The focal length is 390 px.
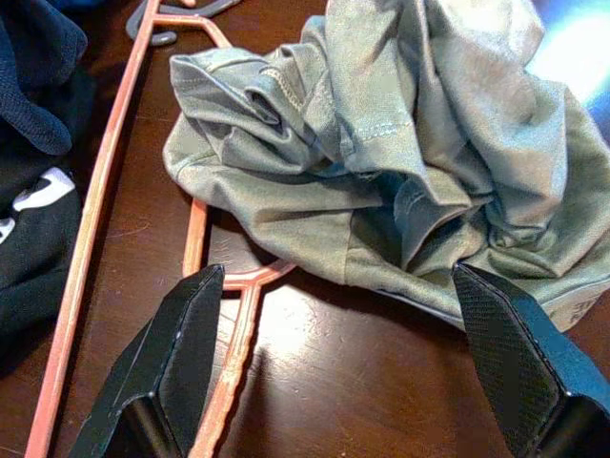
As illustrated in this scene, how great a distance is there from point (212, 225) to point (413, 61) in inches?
4.64

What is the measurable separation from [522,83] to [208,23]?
7.83 inches

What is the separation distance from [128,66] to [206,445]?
20.7cm

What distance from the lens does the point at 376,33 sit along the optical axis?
14.2 cm

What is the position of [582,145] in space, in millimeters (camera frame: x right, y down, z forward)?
(120, -33, 163)

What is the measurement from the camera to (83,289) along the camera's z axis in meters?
0.177

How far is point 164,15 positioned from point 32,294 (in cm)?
19.2

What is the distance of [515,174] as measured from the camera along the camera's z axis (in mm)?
143

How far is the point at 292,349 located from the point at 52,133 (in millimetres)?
153

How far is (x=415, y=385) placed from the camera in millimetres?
164

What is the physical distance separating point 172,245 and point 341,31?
0.126 meters

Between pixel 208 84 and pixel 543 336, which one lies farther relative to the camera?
pixel 208 84

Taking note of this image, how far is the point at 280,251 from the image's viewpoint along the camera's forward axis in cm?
15.5

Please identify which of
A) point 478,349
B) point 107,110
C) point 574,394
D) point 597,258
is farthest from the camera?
point 107,110

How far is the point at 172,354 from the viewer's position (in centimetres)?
7.2

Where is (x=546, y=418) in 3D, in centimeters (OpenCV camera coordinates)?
(4.3, 3.4, 6.6)

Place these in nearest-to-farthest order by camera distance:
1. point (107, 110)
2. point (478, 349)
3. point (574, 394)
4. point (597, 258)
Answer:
point (574, 394)
point (478, 349)
point (597, 258)
point (107, 110)

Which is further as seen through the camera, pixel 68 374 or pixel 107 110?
pixel 107 110

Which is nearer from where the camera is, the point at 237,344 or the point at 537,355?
the point at 537,355

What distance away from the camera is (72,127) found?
0.209 m

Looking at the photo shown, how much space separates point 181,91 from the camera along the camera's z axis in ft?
0.631

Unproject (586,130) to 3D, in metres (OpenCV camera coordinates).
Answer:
(0.121, -0.039, 0.163)

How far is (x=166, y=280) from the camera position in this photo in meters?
0.187
